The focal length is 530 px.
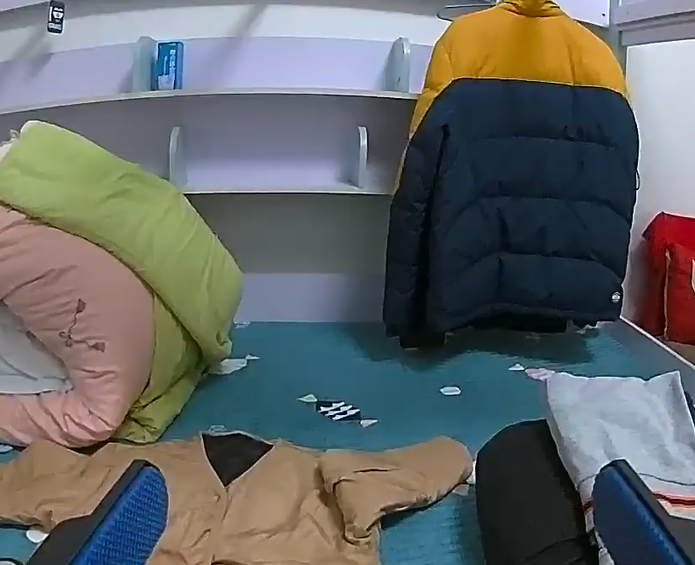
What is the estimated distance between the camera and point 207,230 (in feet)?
3.81

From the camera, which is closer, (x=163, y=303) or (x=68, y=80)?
(x=163, y=303)

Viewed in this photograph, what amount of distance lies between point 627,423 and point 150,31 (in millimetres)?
1402

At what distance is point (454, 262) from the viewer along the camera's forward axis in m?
1.12

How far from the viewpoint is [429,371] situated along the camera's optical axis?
1241 millimetres

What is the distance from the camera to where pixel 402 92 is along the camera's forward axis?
1.28m

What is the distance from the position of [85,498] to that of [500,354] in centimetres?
103.6

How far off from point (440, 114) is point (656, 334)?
1054 mm

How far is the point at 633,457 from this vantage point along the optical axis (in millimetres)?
546

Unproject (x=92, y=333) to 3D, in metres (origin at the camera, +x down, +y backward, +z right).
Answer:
(0.081, -0.840, -0.441)

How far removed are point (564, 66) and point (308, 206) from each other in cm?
75.1

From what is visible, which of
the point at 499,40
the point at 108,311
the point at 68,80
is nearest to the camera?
the point at 108,311

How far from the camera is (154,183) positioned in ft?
3.62

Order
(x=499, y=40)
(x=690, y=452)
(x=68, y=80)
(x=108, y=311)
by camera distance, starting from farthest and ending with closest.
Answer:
(x=68, y=80) → (x=499, y=40) → (x=108, y=311) → (x=690, y=452)

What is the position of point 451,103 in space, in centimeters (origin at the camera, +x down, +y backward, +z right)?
(-36.9, -103.1, 20.8)

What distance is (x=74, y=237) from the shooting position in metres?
0.88

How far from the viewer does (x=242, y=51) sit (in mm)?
1297

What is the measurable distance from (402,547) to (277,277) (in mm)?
924

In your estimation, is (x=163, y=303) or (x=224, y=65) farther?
(x=224, y=65)

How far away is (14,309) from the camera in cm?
83.5

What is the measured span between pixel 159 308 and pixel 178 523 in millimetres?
414

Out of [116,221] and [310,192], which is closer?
[116,221]

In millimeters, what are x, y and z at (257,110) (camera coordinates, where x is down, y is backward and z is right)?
(-450, -1321, -235)
